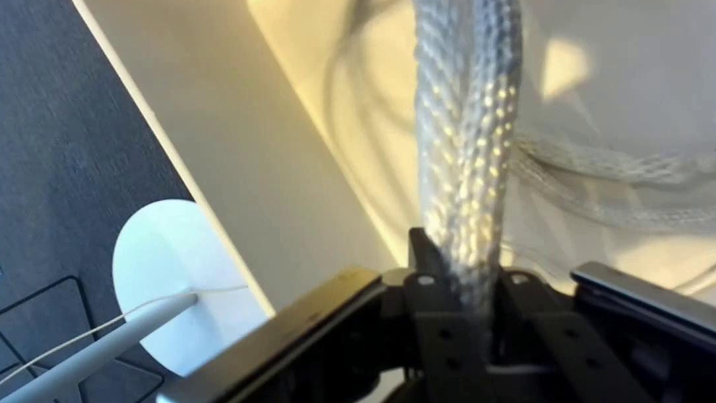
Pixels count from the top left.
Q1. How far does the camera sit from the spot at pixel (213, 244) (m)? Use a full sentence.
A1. The spot at pixel (213, 244) sits 1.334 m from the camera.

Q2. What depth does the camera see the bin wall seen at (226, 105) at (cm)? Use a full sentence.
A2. The distance from the camera to the bin wall seen at (226, 105) is 32.6 cm.

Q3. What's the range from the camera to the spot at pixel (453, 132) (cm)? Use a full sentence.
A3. The depth of the spot at pixel (453, 132) is 14.7 cm.

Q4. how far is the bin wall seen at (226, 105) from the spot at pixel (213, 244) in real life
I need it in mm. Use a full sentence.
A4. The 3D distance between the spot at pixel (213, 244) and the bin wall seen at (226, 105) comes to 1071 mm.

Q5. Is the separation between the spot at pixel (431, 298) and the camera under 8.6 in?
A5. Yes

